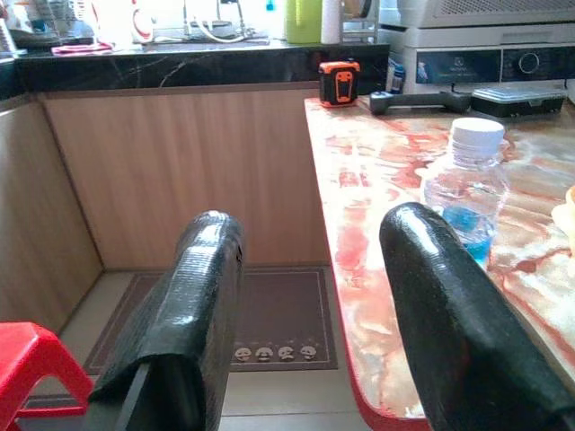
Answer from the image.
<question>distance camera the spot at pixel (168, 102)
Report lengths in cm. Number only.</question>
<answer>112.4</answer>
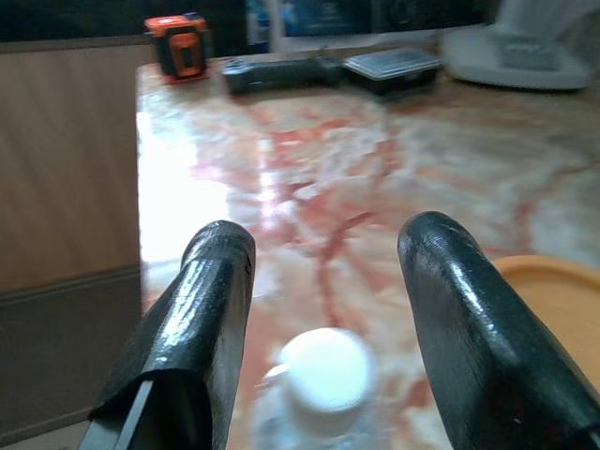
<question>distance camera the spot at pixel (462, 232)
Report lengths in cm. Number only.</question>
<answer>9.4</answer>
